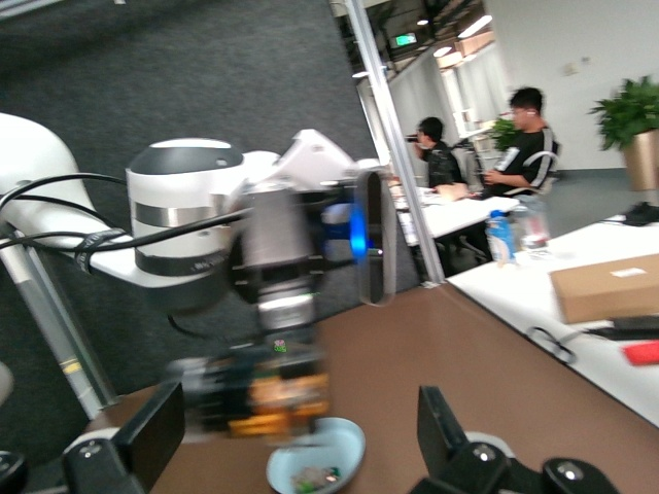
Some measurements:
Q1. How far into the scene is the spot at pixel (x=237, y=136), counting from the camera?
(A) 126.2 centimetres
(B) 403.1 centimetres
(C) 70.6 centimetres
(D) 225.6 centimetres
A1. A

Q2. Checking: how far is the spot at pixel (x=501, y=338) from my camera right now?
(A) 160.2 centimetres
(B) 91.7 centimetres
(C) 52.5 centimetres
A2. B

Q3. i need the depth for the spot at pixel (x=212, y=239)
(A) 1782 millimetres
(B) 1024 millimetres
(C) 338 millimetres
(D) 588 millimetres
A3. C

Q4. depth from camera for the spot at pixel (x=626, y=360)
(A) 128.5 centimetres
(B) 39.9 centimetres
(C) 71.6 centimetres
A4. C

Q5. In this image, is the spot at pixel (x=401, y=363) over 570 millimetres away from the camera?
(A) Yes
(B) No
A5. A

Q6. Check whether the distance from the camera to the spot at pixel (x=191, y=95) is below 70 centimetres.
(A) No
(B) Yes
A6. A

